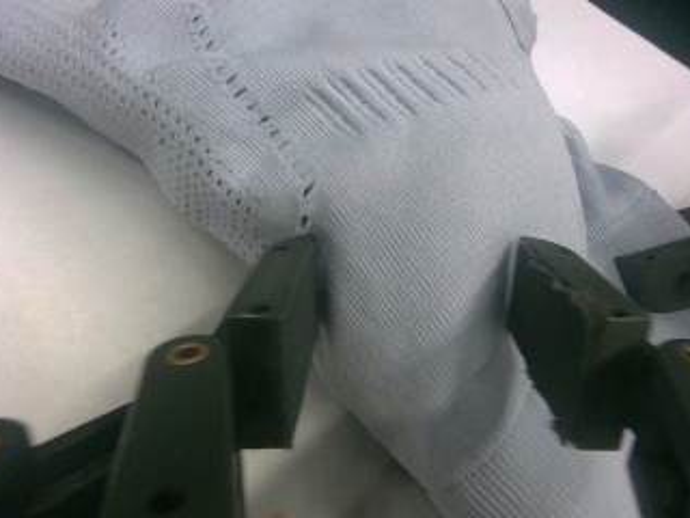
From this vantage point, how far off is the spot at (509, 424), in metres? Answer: The depth is 0.098 metres.
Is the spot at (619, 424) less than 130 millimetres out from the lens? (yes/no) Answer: Yes
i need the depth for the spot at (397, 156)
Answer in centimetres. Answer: Roughly 10.6 centimetres.
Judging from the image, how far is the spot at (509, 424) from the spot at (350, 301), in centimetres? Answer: Roughly 4.3 centimetres in a straight line.
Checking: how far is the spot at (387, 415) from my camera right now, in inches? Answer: Depth: 4.0 inches.
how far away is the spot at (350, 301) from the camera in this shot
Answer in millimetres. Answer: Approximately 100 millimetres.
